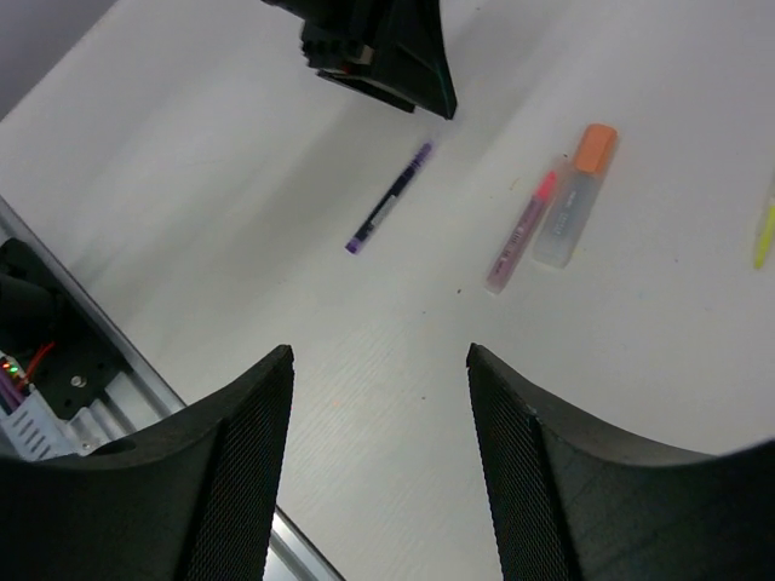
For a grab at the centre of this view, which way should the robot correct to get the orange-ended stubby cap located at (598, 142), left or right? right
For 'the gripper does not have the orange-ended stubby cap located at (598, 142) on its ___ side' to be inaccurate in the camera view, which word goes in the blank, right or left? right
